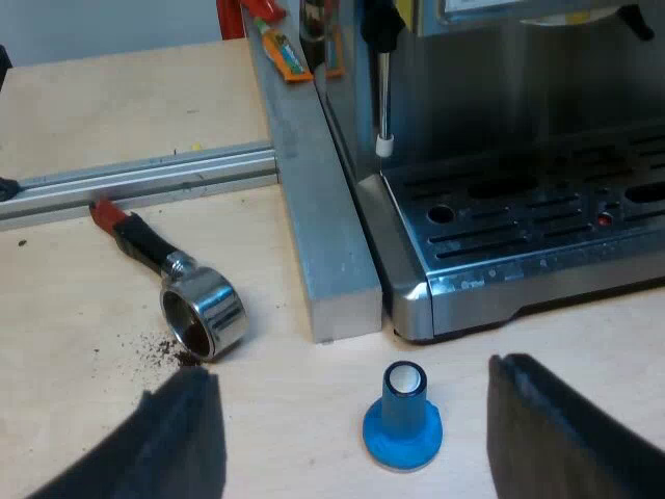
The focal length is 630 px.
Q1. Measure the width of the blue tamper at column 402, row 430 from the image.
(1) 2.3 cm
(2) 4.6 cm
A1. (2) 4.6 cm

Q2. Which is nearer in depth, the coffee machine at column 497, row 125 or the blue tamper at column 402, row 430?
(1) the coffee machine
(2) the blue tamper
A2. (2) the blue tamper

